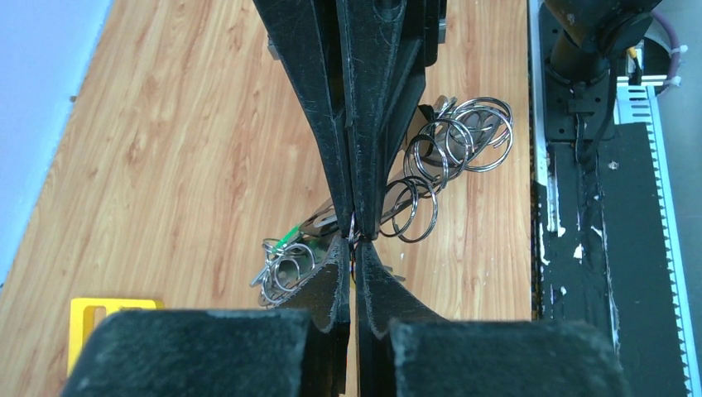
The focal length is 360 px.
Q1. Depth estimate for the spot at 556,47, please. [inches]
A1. ~16.0 in

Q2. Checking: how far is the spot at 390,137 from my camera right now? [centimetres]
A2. ~14.8 cm

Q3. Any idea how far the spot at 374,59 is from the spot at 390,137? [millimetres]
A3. ~46 mm

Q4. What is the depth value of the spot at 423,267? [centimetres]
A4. ~40.2 cm

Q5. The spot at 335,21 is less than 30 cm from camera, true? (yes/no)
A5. yes

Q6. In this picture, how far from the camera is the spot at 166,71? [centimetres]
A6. ~57.5 cm

